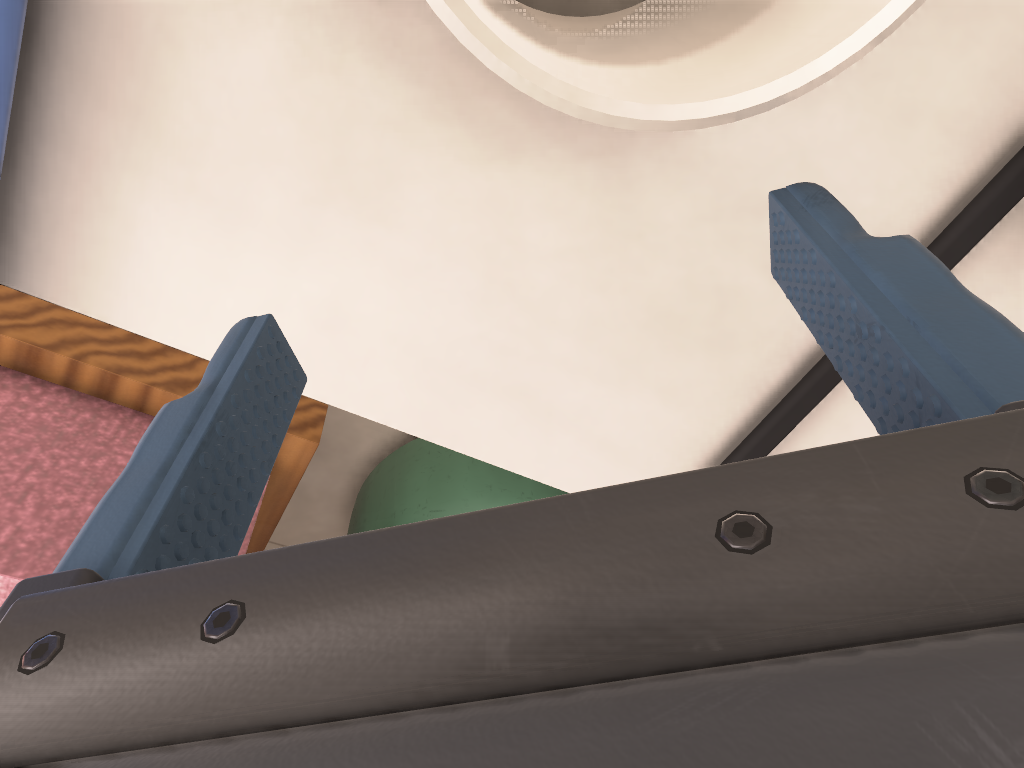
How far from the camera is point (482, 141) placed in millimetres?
191

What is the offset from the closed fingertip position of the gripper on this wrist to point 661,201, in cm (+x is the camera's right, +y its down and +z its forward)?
(4.5, -3.5, 5.4)

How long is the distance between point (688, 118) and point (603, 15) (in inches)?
3.33

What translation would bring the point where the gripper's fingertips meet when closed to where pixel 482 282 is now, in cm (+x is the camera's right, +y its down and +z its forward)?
(-1.1, -1.2, 6.5)

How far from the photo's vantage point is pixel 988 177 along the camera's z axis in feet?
0.687

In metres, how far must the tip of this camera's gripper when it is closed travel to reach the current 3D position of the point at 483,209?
0.061

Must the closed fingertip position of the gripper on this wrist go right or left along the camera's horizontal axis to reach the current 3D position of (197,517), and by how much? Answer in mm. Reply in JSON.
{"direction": "left", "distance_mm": 54}

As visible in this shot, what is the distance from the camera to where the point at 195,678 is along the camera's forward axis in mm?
61

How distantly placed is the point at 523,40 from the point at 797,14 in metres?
0.047

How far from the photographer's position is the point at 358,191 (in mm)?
196

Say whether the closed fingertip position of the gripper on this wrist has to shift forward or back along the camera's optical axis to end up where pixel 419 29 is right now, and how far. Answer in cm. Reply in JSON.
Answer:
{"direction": "forward", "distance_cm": 2.2}

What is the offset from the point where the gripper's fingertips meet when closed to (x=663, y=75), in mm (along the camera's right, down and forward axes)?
(25, -33, -35)

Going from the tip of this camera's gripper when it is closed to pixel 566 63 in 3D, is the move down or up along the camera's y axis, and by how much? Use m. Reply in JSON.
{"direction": "up", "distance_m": 0.034}

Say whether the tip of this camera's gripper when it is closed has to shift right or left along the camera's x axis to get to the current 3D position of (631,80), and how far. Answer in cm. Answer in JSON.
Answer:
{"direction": "right", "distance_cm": 1.9}

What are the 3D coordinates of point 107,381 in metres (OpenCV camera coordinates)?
(-0.559, -0.003, 0.923)

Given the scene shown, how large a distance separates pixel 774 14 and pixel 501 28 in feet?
0.167

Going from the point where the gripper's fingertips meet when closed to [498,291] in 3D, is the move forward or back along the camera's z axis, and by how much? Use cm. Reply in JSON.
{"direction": "forward", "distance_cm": 6.8}

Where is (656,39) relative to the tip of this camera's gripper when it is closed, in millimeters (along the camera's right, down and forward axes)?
(29, -51, -13)

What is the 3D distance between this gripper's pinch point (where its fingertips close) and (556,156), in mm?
64

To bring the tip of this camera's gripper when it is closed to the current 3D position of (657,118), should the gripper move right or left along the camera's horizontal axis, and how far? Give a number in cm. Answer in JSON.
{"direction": "right", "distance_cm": 2.1}
